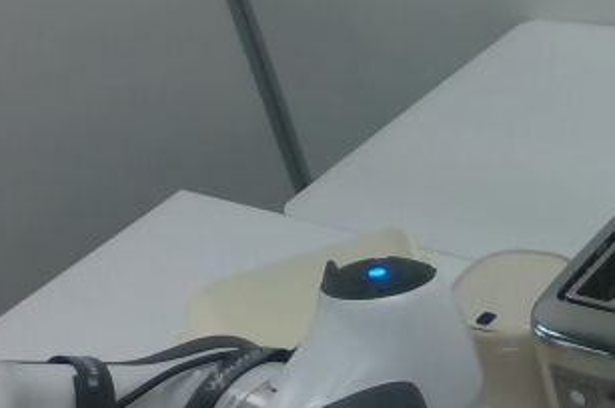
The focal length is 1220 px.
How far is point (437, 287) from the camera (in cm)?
70.8
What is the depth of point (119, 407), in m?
0.696
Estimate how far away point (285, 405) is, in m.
0.666
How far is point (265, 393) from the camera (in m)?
0.683
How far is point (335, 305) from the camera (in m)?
0.693
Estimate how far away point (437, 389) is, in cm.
71.0
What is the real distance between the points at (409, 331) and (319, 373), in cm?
5.7
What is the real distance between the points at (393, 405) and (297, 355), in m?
0.062
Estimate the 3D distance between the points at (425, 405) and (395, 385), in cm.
2.8
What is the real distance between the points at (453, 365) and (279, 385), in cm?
10.3
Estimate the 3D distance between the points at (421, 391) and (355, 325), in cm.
5.7
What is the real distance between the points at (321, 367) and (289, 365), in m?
0.023
